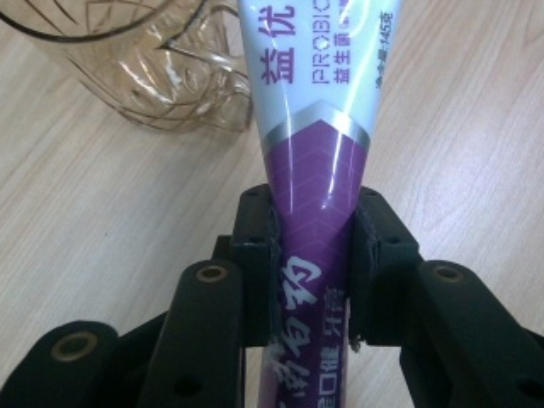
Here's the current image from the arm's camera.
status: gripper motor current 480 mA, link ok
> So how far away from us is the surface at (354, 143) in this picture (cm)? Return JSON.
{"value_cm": 8.3}
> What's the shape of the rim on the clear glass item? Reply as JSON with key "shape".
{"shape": "round"}
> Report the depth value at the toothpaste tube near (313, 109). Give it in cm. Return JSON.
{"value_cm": 7.9}
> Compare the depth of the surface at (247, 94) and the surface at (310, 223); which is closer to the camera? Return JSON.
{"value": "surface at (310, 223)"}
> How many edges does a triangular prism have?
Nine edges
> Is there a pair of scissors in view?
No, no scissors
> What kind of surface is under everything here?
It's a light surface with a wood-grain look.
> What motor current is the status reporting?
The gripper motor current is 480 mA.
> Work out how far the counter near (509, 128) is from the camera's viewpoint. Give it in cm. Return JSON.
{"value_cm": 20.8}
